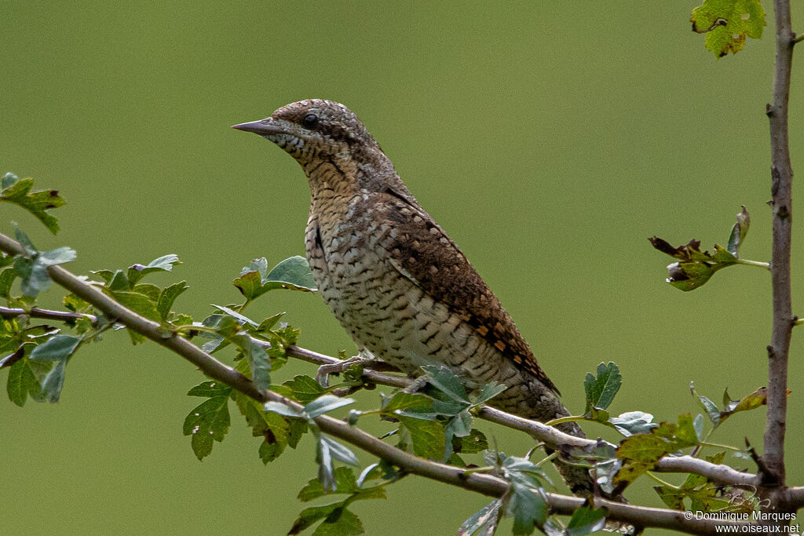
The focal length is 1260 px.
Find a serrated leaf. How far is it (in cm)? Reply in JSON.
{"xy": [693, 263], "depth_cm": 40.1}
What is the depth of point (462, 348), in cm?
55.7
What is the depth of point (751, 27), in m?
0.424
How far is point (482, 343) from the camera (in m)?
0.564
